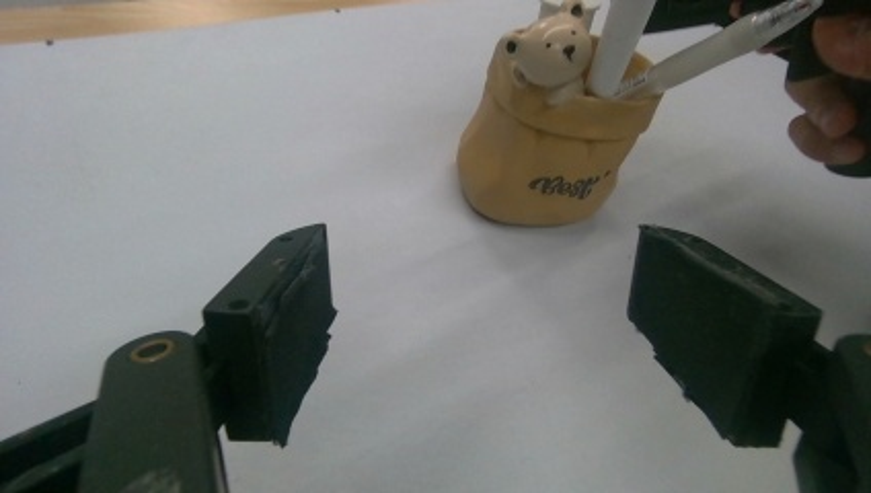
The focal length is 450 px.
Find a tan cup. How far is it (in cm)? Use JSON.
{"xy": [543, 153], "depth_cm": 19.8}
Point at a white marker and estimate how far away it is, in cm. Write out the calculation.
Location: (621, 42)
Edge pixels: (601, 38), (633, 51)
Size in pixels = sqrt((633 - 601)^2 + (51 - 38)^2) = 35 px
Actual size ≈ 1.2 cm
Depth = focal length * actual size / size in pixels = 450 * 1.2 / 35 = 15.4 cm
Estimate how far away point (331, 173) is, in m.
0.243
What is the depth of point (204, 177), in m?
0.227
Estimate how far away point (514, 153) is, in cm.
20.3
